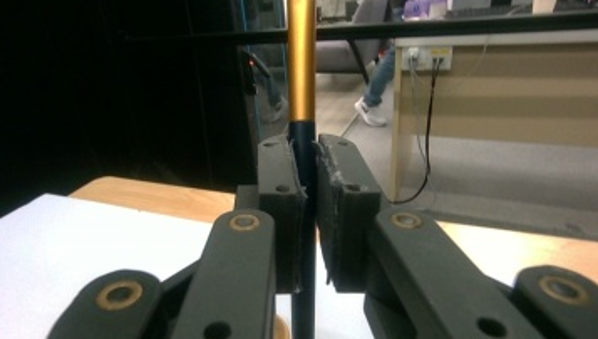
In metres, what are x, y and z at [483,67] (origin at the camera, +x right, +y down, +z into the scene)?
(0.650, -0.358, 1.333)

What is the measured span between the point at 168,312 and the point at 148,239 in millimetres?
408

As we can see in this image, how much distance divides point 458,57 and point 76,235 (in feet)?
4.363

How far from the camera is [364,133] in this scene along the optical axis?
8.217 feet

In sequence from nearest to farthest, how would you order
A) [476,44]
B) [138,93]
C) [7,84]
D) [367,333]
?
[367,333]
[7,84]
[476,44]
[138,93]

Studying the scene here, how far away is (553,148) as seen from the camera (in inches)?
83.50

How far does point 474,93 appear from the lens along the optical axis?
137.8cm

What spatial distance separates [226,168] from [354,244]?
1537 millimetres

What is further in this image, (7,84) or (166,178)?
(166,178)

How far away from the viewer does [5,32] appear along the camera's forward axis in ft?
3.448

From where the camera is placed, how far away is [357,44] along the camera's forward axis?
10.730ft

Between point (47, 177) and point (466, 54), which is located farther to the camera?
point (466, 54)

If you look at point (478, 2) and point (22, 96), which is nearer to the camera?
point (22, 96)

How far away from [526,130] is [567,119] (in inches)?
4.66

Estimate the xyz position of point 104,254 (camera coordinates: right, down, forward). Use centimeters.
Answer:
(-22.7, 9.9, 41.0)

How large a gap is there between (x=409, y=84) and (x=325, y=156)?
1.449 meters

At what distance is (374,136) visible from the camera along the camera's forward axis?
2.449 meters

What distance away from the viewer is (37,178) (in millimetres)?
1177

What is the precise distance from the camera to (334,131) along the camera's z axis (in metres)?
2.584

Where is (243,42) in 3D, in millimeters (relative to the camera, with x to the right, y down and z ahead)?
(-180, -409, 1179)

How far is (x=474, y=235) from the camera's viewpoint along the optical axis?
1.387ft

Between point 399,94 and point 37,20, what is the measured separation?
51.38 inches

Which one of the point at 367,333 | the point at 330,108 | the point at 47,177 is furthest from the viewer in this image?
the point at 330,108
